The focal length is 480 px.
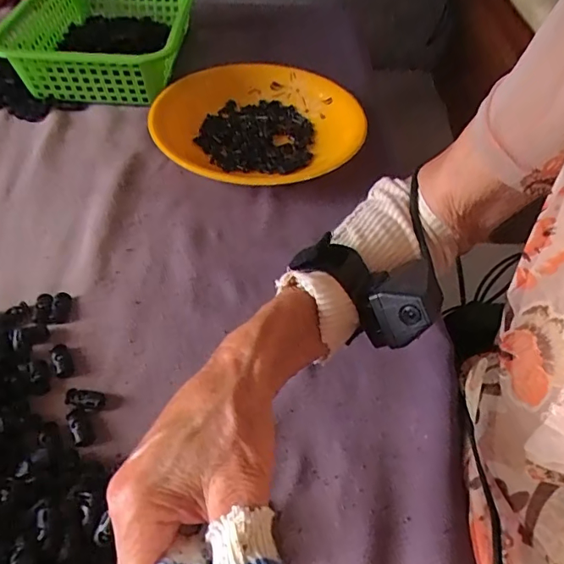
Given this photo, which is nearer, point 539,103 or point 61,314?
point 539,103

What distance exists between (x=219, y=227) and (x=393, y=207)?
20.3 cm

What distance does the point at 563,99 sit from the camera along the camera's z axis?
23.8cm

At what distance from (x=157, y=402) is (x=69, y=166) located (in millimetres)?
315

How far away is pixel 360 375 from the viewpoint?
38.6 centimetres

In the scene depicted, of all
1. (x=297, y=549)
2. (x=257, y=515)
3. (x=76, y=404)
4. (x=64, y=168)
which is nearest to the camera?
(x=257, y=515)

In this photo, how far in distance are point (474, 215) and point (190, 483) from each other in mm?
246

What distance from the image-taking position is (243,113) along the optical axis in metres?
0.614

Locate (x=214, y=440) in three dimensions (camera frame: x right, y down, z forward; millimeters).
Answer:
(-28, 65, 196)

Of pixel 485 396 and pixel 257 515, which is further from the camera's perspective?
pixel 485 396

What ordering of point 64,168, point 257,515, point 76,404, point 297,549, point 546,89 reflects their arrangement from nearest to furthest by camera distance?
point 257,515 < point 546,89 < point 297,549 < point 76,404 < point 64,168

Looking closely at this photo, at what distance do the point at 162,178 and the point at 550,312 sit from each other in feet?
1.382

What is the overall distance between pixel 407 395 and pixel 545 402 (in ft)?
0.425

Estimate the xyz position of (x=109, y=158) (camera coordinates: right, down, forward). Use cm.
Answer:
(-19.6, -14.0, 54.8)

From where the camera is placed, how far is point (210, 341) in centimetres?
40.2

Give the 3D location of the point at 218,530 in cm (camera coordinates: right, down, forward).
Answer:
(-2.4, 9.4, 18.3)

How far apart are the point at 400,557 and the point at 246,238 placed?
11.91 inches

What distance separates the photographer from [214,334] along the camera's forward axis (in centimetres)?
40.5

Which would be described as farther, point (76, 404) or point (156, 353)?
point (156, 353)

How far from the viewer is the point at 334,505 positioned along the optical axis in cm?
32.2

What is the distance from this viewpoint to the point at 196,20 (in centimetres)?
71.8

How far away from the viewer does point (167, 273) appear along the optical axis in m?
0.449

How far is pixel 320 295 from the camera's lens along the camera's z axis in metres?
0.262
